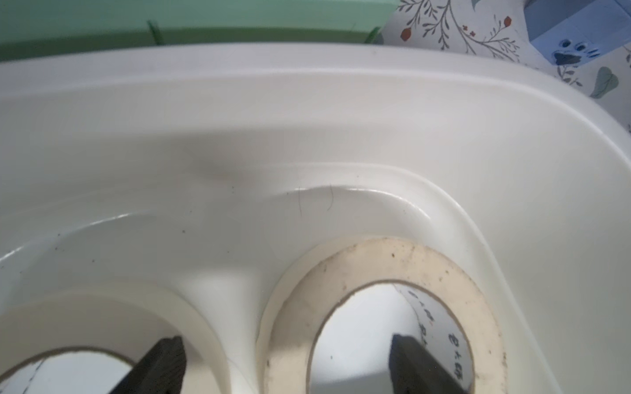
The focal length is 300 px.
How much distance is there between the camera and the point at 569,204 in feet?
0.462

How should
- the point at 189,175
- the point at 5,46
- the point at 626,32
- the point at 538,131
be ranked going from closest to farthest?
the point at 5,46 → the point at 538,131 → the point at 189,175 → the point at 626,32

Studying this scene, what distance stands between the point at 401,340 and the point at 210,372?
0.251 feet

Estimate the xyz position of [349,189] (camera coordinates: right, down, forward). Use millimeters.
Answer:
(19, -5, 181)

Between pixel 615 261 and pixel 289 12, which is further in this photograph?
pixel 615 261

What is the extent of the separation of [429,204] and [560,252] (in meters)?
0.063

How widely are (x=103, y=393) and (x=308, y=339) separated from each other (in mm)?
104

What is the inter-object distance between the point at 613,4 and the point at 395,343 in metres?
0.232

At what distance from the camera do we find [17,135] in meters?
0.077

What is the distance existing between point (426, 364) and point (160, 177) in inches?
5.16

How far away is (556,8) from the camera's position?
0.216 m

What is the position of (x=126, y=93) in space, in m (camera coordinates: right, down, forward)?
(-0.052, -0.027, 0.075)

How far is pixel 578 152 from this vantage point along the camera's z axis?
125mm

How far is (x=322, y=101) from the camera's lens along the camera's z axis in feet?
0.330

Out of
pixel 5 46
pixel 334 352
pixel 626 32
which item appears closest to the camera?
pixel 5 46

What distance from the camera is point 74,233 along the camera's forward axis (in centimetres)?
13.8

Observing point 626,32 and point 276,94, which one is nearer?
point 276,94

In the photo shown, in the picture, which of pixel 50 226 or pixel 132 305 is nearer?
pixel 132 305

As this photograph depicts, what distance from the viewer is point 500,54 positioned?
0.226 m

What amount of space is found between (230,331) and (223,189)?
7.1 centimetres

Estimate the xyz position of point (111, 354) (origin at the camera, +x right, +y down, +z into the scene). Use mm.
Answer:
(-80, 57, 109)

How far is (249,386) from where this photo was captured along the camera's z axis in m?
0.155

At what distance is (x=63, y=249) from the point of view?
0.136 m
